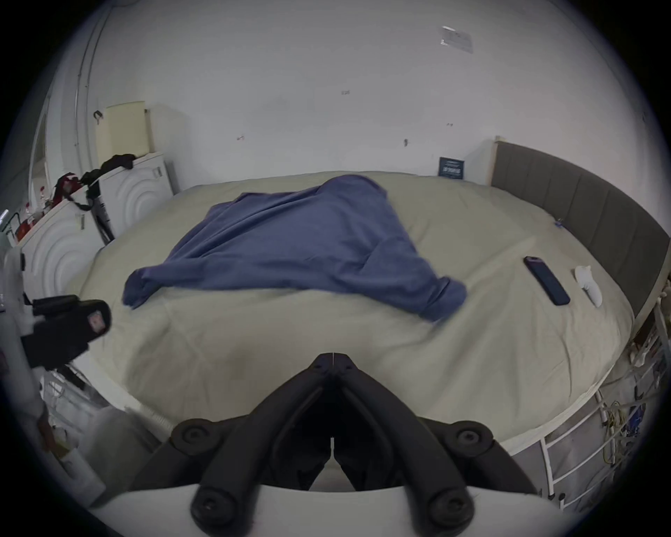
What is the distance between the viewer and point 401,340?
21.5cm

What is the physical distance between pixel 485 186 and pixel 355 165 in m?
0.775

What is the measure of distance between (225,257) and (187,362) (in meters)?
0.204

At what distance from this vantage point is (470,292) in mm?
267

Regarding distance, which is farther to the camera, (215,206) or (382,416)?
(215,206)

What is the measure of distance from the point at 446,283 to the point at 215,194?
98.9 cm

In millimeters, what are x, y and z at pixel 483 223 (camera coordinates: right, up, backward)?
(420, 129, -454)

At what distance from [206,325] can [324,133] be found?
3.641 ft

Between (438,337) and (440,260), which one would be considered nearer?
(438,337)

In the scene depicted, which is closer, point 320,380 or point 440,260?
point 320,380

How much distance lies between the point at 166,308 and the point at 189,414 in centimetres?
19.6

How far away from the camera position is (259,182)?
897mm

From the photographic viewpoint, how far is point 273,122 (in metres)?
0.907

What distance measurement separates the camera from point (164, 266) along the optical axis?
0.296 metres

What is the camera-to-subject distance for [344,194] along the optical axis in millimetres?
545

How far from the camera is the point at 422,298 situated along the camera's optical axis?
21.0 cm

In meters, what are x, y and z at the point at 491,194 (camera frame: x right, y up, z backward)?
(0.733, 0.349, -0.707)

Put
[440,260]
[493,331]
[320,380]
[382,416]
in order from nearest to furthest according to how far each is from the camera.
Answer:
[382,416] < [320,380] < [493,331] < [440,260]

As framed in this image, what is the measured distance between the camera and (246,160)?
1.046 metres

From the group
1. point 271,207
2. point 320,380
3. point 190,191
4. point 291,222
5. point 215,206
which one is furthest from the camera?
point 190,191

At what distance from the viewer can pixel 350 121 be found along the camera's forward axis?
89.7 centimetres

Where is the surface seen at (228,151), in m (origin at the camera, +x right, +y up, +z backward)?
(-0.687, 0.752, -1.004)

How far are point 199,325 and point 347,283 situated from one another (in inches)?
8.58
